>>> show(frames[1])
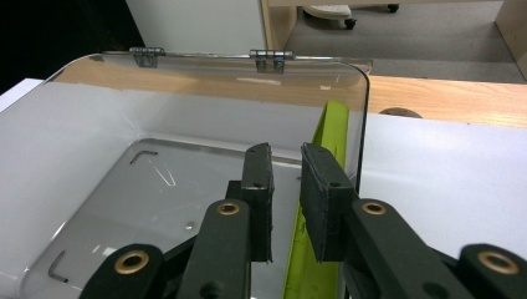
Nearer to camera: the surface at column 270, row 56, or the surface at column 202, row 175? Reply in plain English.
Comparing the surface at column 270, row 56 with the surface at column 202, row 175, the nearer to the camera is the surface at column 270, row 56.
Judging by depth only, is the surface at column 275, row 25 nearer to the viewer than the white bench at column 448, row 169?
No.
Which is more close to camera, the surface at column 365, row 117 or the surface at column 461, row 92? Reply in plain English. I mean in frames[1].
In the depth comparison of the surface at column 365, row 117 and the surface at column 461, row 92, the closer one is the surface at column 365, row 117.
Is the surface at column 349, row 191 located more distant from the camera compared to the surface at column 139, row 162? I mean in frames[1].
No.
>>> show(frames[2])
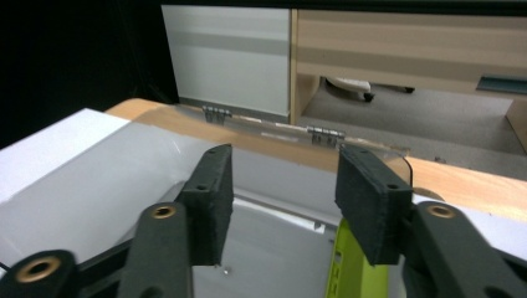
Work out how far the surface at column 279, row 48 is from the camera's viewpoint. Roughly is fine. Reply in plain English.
Measured from the camera, the surface at column 279, row 48 is 1.32 metres away.
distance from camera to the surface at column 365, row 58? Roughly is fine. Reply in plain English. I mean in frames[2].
Measured from the camera, the surface at column 365, row 58 is 1.21 metres away.
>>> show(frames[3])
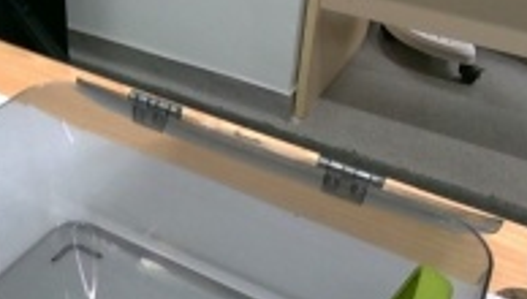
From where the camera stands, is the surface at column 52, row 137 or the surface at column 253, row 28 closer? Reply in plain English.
Of the surface at column 52, row 137 and the surface at column 253, row 28, the lower depth value goes to the surface at column 52, row 137.
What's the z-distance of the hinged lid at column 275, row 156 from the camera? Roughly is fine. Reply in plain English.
The hinged lid at column 275, row 156 is at a depth of 0.27 metres.
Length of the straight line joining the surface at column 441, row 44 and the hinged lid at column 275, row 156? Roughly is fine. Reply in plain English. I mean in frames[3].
Straight-line distance, the surface at column 441, row 44 to the hinged lid at column 275, row 156: 1.68 metres.
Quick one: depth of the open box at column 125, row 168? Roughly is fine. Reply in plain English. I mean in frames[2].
The distance between the lens and the open box at column 125, row 168 is 0.25 metres.
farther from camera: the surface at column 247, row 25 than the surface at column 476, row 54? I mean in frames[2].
Yes.
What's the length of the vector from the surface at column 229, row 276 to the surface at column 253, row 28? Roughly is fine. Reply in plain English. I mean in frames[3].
Measured in 3D, the distance from the surface at column 229, row 276 to the surface at column 253, row 28 is 1.24 metres.
